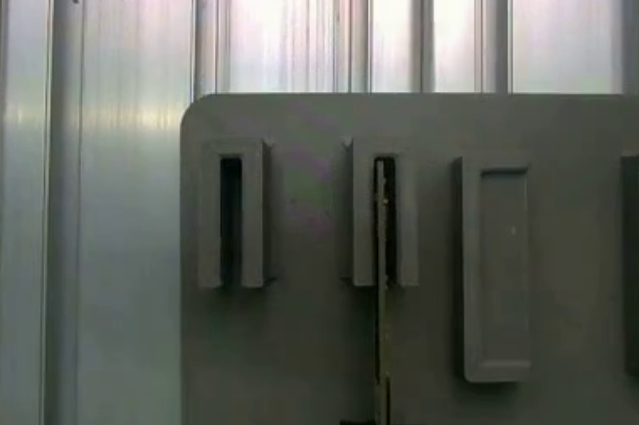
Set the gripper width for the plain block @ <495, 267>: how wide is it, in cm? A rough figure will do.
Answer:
2 centimeters or so.
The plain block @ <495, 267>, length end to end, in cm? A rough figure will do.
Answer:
Maybe 6 centimeters.
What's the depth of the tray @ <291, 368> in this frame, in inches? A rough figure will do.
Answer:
The depth is 7 inches.
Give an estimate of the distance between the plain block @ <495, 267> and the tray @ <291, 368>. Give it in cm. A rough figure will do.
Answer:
approx 6 centimeters
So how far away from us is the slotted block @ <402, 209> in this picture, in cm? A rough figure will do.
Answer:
Roughly 16 centimeters from the viewpoint.
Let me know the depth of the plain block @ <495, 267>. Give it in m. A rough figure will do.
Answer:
Roughly 0.17 meters from the viewpoint.
